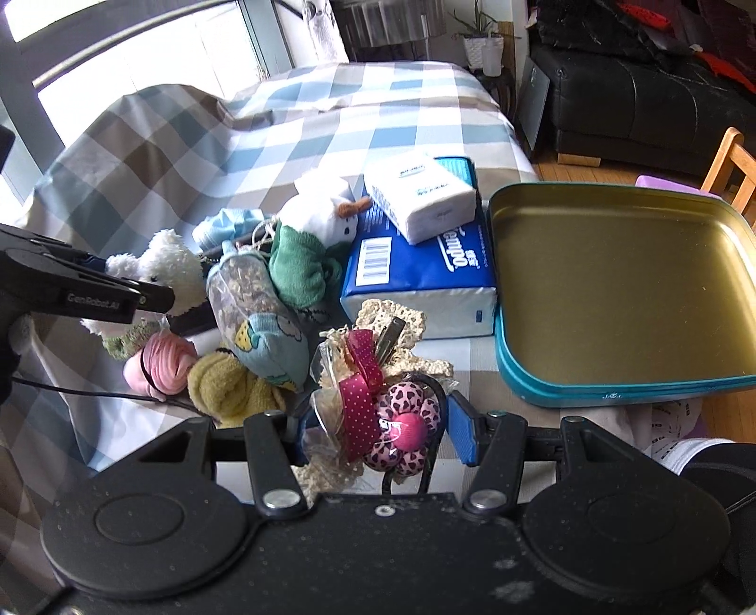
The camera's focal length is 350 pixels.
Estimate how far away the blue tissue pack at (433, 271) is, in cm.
22.1
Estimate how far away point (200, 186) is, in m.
0.440
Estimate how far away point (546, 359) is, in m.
0.224
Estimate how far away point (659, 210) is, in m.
0.272
